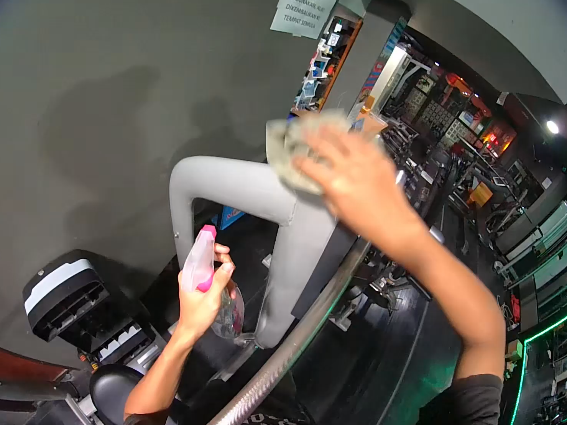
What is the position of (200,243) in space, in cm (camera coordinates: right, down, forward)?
(-9.8, 3.7, 26.6)

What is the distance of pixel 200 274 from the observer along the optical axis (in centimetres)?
25.4

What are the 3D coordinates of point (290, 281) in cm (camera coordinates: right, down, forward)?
(1.5, 15.0, 50.0)

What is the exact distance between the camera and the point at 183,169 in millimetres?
590

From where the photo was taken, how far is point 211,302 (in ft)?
0.854

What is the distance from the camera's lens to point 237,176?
45.2 cm

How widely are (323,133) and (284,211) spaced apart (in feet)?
0.589

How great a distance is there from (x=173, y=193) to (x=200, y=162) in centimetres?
21.2

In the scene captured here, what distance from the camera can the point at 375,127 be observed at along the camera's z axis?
7.068 feet

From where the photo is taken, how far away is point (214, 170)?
49.6 cm

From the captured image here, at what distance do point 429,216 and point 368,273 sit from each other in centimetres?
102.7

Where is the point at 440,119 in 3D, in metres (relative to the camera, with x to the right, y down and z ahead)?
(4.661, -2.804, 5.433)

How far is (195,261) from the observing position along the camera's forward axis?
0.816ft

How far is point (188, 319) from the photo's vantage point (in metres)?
0.258

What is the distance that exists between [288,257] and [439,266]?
30.2cm

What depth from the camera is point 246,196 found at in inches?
17.93
